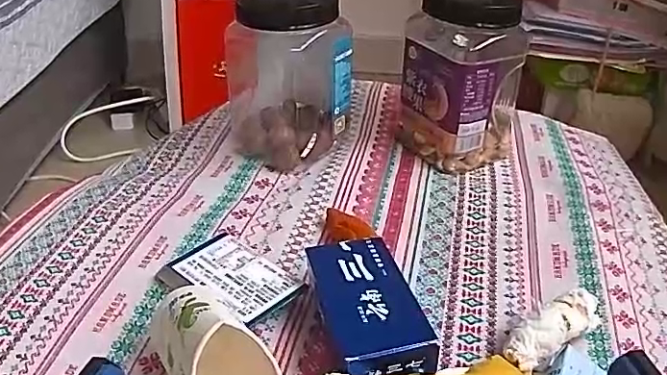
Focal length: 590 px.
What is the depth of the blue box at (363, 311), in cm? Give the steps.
True span ~ 5.9 cm
Endpoints: (322, 323), (416, 298)
Span in the image = sqrt((416 - 322)**2 + (323 - 298)**2) = 97 px
Depth = focal length * true span / span in the image = 590 * 5.9 / 97 = 35.9 cm
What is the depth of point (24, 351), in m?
0.34
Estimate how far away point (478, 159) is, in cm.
57.0
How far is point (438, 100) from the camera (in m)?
0.54
